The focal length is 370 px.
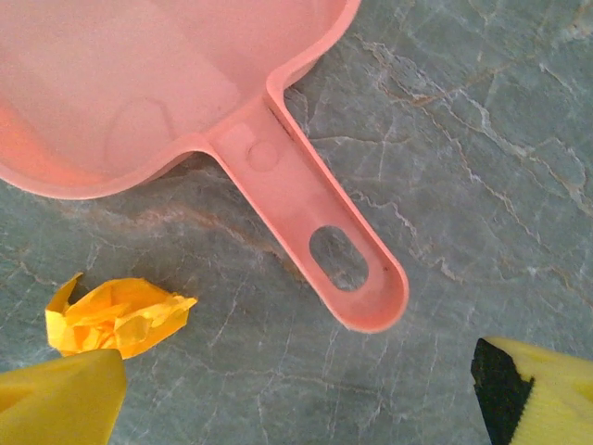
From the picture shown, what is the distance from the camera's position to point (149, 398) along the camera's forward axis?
0.147 metres

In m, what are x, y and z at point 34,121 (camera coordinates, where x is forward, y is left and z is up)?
(0.129, 0.092, 0.036)

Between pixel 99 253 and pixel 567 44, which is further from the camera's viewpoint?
pixel 567 44

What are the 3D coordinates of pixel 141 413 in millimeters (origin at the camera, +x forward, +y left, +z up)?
(147, 61, -77)

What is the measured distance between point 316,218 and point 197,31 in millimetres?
85

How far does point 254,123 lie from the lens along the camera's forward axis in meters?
0.120

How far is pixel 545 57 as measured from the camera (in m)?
0.160

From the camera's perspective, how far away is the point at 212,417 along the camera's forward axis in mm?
151

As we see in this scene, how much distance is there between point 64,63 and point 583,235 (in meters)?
0.233

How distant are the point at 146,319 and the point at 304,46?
4.64 inches

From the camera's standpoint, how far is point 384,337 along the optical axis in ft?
0.524

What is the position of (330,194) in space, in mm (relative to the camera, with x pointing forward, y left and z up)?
(116, -12, 9)

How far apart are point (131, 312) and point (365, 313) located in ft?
0.256

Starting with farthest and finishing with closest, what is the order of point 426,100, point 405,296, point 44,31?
point 426,100
point 44,31
point 405,296

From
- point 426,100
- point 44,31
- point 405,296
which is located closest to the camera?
point 405,296

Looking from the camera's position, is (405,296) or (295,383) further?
(295,383)

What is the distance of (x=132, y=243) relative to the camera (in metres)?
0.141

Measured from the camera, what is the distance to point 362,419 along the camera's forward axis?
0.530ft

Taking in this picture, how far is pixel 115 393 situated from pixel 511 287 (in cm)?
16.6

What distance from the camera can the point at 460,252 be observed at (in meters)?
0.162

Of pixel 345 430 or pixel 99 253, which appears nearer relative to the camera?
pixel 99 253

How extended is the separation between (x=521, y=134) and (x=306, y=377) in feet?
0.471

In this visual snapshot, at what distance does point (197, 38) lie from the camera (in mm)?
137
